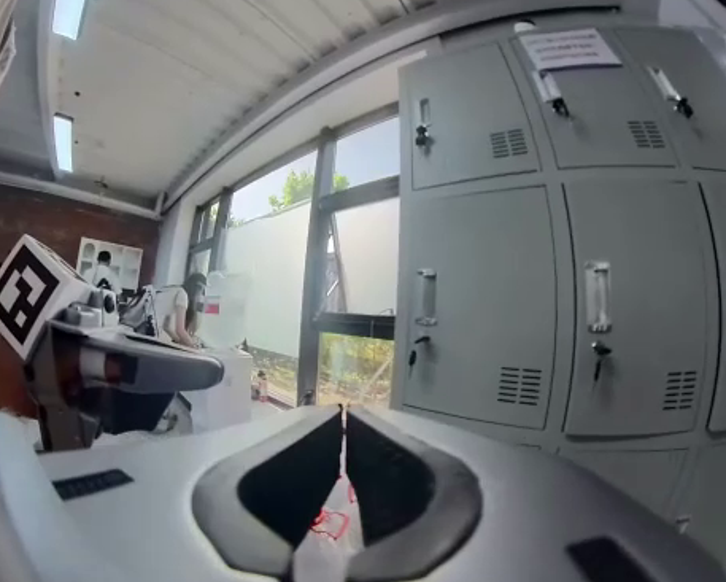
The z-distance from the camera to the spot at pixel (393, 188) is 1.4 metres.
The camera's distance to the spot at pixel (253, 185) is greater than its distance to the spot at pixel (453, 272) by 1.9 metres.
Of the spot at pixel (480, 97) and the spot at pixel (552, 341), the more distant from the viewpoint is the spot at pixel (480, 97).
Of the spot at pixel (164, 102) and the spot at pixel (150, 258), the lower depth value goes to the spot at pixel (164, 102).
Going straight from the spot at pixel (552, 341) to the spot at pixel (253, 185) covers 2.8 metres.
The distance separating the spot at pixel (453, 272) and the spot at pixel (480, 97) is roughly 0.4 metres.
